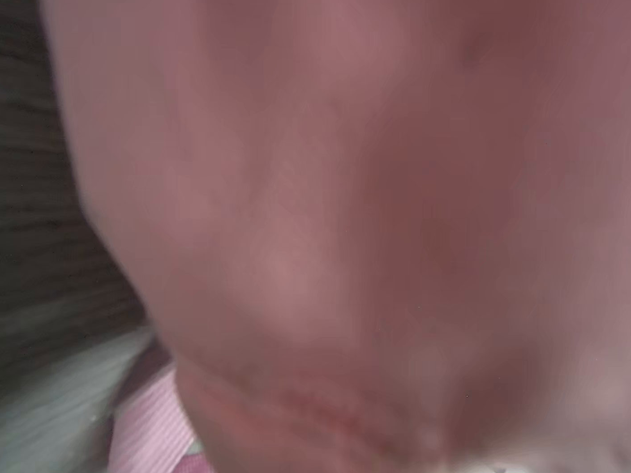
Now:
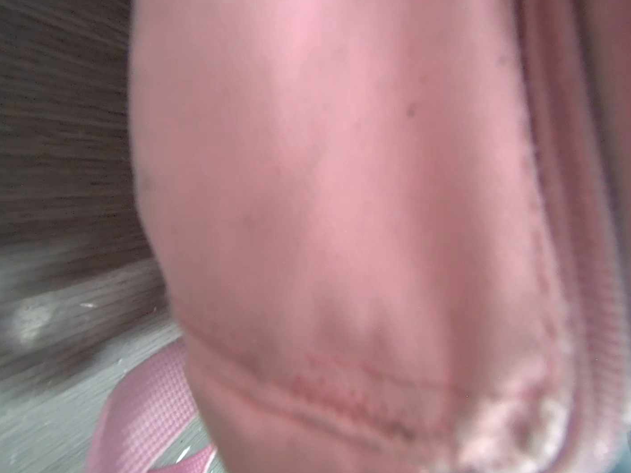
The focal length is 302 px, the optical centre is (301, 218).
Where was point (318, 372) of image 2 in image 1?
moved
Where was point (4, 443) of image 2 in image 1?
out of view
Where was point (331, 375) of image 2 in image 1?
moved
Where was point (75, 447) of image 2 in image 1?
out of view
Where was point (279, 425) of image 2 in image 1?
moved
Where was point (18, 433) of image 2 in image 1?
out of view
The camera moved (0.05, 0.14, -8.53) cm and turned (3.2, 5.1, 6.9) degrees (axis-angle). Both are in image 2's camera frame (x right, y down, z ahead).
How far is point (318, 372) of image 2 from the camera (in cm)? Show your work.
In image 1: it moved, so can't triangulate
Depth ≈ 6.8 cm
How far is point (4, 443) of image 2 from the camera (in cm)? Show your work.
In image 1: out of view, so can't triangulate
Depth ≈ 9.3 cm
